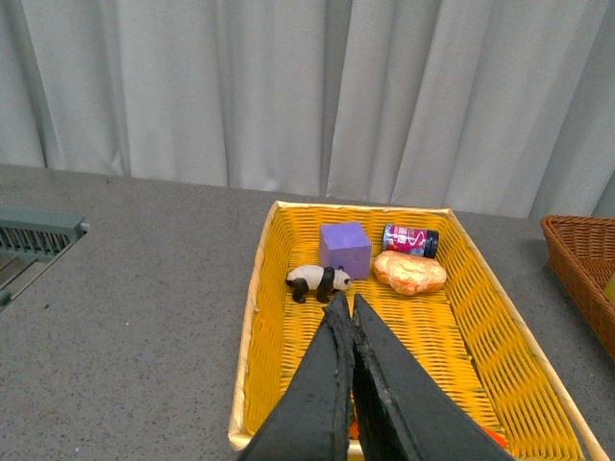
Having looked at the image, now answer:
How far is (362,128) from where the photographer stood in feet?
2.15

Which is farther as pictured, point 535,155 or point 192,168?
point 192,168

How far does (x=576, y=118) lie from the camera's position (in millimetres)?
651

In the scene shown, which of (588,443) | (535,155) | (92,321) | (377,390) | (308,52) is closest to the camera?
(377,390)

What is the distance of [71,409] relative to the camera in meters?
0.36

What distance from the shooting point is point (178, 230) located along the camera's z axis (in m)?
0.63

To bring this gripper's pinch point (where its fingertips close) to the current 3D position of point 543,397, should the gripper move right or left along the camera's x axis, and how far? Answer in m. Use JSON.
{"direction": "right", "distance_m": 0.198}

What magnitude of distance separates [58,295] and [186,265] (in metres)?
0.16

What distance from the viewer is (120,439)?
1.121ft

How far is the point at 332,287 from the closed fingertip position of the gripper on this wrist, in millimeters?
385

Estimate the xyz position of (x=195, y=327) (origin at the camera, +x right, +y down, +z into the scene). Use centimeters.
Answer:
(-13.3, 10.8, 45.7)

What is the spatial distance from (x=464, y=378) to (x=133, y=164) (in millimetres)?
696

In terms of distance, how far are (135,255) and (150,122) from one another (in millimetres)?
283

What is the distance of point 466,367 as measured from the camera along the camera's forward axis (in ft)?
1.38

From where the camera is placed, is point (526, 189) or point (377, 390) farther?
point (526, 189)

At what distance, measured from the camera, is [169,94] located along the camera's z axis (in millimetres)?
676

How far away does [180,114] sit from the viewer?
2.270 ft

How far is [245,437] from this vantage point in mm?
273

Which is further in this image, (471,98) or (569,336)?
(471,98)

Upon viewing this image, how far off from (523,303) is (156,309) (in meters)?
0.49

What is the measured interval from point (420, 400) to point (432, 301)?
470mm

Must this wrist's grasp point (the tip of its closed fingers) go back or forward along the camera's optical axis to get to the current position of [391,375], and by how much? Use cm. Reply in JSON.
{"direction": "back", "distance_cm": 3.2}

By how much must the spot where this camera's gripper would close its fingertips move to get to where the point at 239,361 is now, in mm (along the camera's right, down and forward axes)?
(-68, 89, 226)

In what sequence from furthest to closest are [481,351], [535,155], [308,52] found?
[535,155] → [308,52] → [481,351]

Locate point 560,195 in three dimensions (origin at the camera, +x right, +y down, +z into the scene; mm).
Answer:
(482, -78, 723)

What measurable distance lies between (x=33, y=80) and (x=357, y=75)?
59.8 cm

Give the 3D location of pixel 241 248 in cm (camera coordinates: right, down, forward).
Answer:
(-10.1, 1.8, 59.5)
